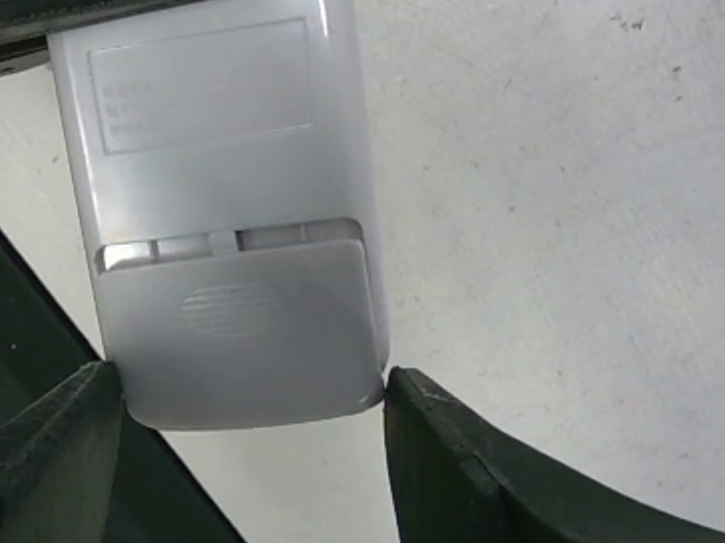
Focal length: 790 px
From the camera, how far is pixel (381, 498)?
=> 15.4 inches
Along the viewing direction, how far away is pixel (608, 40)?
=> 12.2 inches
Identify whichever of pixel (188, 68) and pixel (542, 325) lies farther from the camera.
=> pixel (542, 325)
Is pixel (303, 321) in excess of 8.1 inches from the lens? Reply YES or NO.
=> NO
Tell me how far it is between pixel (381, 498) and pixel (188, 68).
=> 11.8 inches
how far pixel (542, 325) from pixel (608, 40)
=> 4.8 inches
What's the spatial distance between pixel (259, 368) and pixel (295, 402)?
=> 0.4 inches
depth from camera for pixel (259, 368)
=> 5.8 inches
